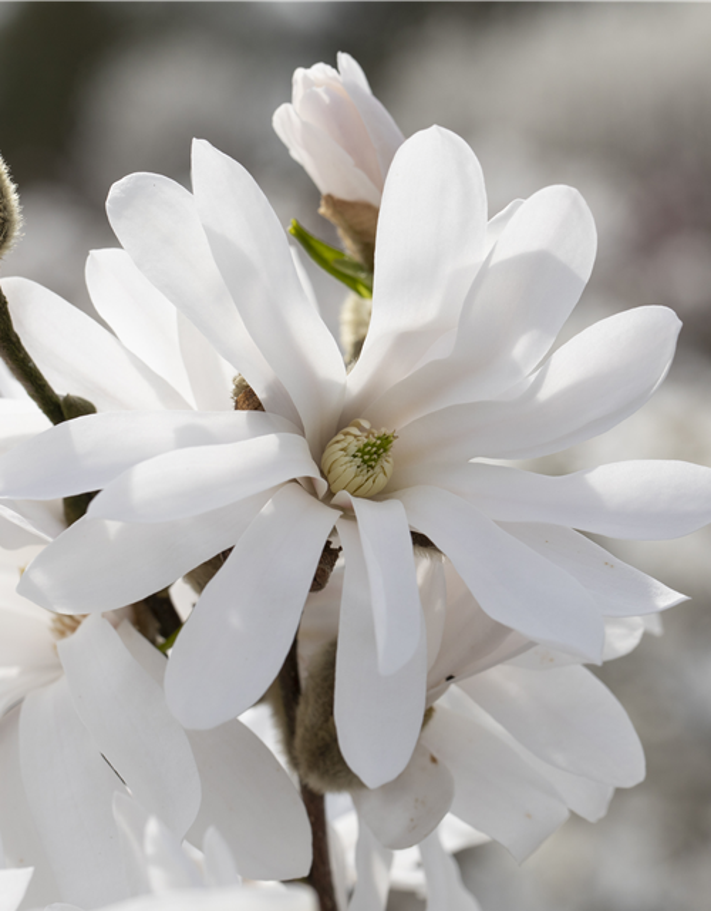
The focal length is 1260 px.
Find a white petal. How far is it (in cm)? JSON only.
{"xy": [269, 289], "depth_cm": 15.2}
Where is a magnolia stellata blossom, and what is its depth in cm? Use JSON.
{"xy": [339, 131], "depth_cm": 19.5}
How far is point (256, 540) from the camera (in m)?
0.147
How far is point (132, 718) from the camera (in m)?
0.153
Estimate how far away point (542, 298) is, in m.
0.155
